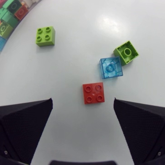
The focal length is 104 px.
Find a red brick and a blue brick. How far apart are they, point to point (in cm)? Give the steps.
Red brick: at (94, 93), depth ≈ 15.7 cm
Blue brick: at (111, 68), depth ≈ 16.1 cm
Difference in the image plane ≈ 4.7 cm
Depth difference = 16.1 − 15.7 = 0.4 cm
Total distance = √(difference in the image plane² + depth difference²) = √(4.7² + 0.4²) = 4.7 cm
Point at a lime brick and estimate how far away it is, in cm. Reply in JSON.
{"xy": [46, 35], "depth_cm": 16.5}
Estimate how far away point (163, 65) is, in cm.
17.6
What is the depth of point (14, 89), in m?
0.179
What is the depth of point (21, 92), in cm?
17.8
